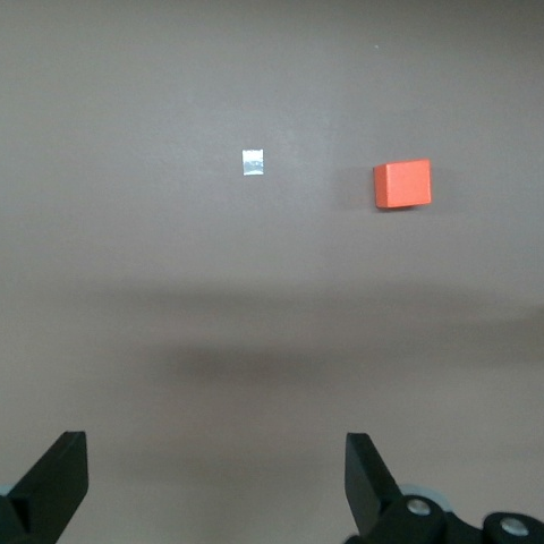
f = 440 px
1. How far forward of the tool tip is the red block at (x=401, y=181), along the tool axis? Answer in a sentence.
The red block at (x=401, y=181) lies ahead of the gripper tips, along the gripper axis, by 34.1 centimetres.
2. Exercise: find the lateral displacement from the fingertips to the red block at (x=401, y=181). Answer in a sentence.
Lining my fingers up with the red block at (x=401, y=181) takes a sideways move of 18.6 centimetres to the right.
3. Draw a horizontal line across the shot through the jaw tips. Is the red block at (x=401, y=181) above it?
Yes.
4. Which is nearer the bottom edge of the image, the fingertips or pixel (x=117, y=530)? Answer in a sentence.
Pixel (x=117, y=530) is closer to the bottom edge than the fingertips.
